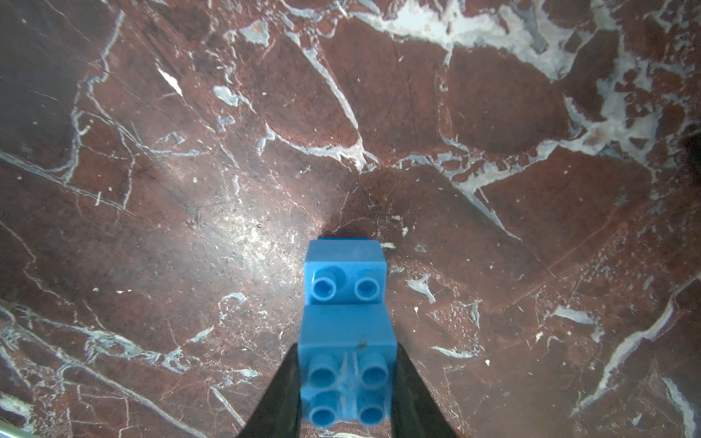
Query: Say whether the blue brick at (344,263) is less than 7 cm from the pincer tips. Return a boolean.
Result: true
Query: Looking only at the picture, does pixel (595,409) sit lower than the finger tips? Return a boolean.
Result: true
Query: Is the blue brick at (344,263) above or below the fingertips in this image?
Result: above
